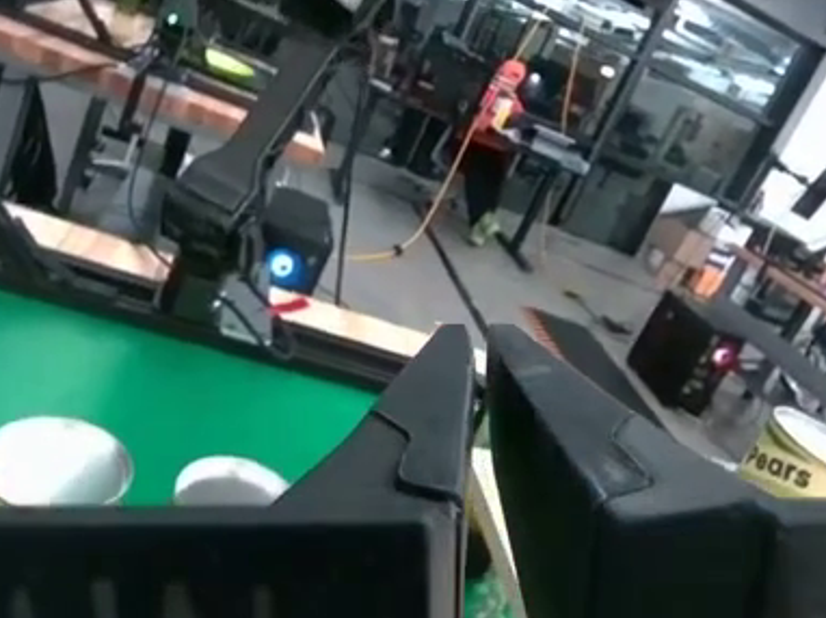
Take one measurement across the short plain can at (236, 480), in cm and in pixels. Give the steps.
Real size ~ 6.3 cm
Edges: (176, 480), (284, 480)
Size in the image = 284 - 176 = 108 px
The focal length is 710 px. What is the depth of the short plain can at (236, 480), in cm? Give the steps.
Distance = focal length * real size / size in the image = 710 * 6.3 / 108 = 41.4 cm
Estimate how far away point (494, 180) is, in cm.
466.2
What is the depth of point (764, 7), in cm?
486.5
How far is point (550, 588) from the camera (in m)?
0.074
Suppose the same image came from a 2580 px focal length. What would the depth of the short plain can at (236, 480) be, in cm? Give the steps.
Distance = focal length * real size / size in the image = 2580 * 6.3 / 108 = 150.5 cm
